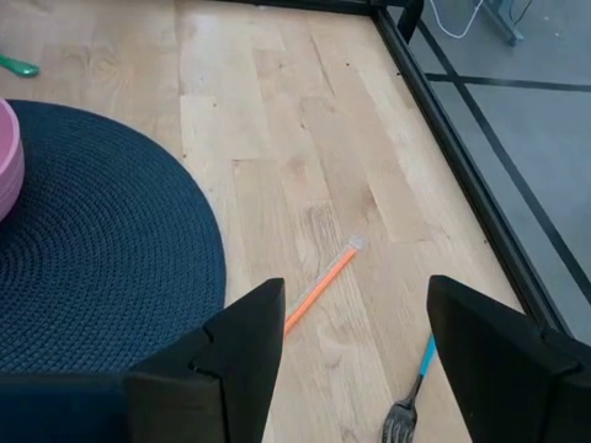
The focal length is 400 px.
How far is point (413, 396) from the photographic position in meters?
0.301

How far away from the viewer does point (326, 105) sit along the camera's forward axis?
1.609ft

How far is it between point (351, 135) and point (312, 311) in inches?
8.98

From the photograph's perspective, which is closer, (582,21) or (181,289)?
(181,289)

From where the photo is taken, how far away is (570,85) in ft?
8.190

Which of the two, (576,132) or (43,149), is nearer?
(43,149)

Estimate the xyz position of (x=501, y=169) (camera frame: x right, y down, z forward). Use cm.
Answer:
(101.2, -25.6, 188.6)

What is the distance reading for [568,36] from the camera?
292.2 centimetres

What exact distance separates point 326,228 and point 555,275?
5.151 ft

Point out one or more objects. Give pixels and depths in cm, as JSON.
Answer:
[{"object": "blue fork", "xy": [413, 396], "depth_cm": 30.1}, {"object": "orange stick", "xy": [320, 288], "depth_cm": 34.4}]

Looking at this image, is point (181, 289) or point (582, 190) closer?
point (181, 289)

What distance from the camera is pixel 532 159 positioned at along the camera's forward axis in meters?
1.973

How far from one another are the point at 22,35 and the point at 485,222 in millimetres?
558

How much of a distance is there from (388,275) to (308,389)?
12.8 cm

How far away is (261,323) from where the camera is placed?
0.077 meters

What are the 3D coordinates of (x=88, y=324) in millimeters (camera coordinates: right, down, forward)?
(-150, 75, 294)

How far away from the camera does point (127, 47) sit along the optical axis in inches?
19.15

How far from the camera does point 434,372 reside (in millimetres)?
317
